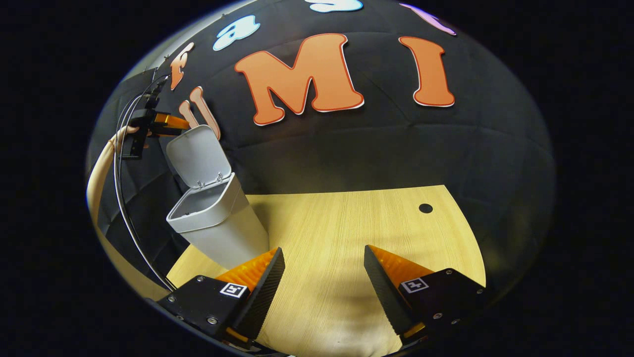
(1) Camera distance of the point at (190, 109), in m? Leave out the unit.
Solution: 0.478
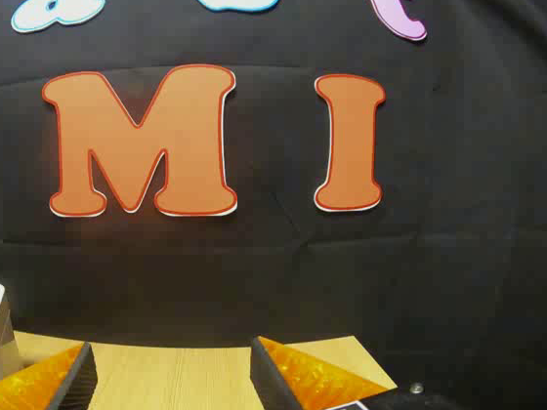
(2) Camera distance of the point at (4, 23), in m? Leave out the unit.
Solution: 0.408
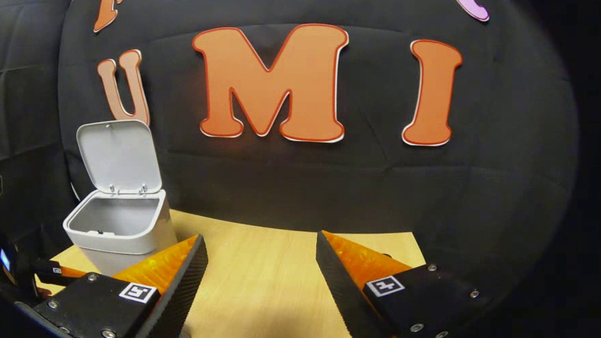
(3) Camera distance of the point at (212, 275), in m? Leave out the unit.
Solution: 0.549
